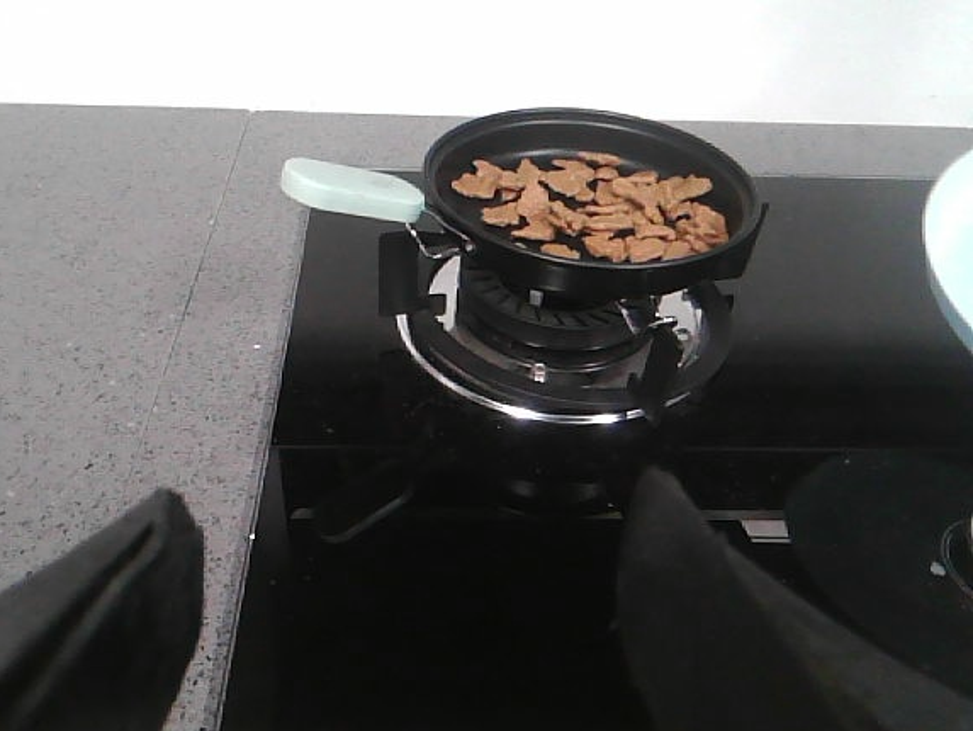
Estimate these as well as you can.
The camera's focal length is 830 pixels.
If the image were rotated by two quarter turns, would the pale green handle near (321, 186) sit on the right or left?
Right
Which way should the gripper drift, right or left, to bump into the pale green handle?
Left
